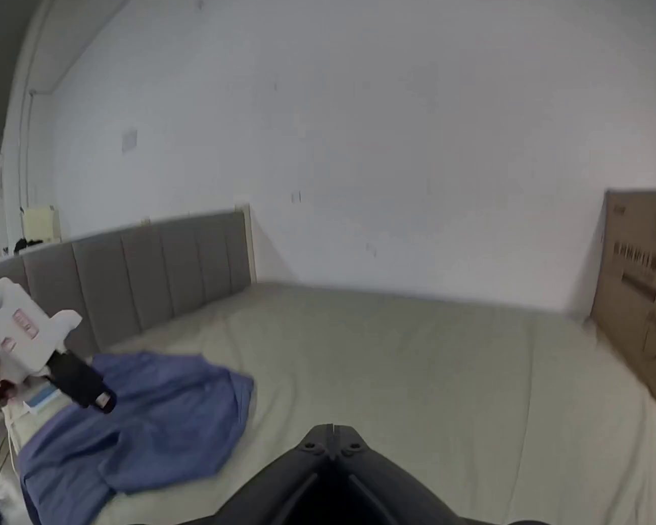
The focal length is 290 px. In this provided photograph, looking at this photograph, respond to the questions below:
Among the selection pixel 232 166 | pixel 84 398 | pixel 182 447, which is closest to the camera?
pixel 84 398

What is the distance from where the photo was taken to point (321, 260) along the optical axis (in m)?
1.24

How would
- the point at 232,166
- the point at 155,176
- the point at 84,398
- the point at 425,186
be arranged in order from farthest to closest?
the point at 155,176 > the point at 232,166 > the point at 425,186 > the point at 84,398

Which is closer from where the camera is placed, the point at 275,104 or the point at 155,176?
the point at 275,104

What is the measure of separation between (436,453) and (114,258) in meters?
0.96

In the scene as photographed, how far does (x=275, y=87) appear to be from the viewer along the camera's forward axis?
3.827 feet

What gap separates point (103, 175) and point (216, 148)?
1335 millimetres

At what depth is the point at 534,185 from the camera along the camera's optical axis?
85.0 cm

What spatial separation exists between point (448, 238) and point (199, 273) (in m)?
0.96

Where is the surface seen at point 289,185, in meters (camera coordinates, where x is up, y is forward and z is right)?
(0.341, 1.234, -0.167)

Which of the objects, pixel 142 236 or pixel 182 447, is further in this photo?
pixel 142 236

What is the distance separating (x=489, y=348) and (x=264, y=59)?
1.48 metres

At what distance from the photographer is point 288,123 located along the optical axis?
1.18 m

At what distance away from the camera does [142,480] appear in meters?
0.27

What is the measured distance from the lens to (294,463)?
0.239ft

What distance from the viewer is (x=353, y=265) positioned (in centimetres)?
119.0

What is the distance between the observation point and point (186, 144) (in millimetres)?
1424

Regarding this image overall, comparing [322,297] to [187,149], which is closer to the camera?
[322,297]

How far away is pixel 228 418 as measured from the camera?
16.92 inches

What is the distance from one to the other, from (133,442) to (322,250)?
1.00 m

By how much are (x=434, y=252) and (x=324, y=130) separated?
0.66 m

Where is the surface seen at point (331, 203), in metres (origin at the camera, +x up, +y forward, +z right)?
(0.242, 1.175, 0.013)

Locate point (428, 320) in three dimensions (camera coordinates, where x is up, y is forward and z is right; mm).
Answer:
(-170, 831, 309)
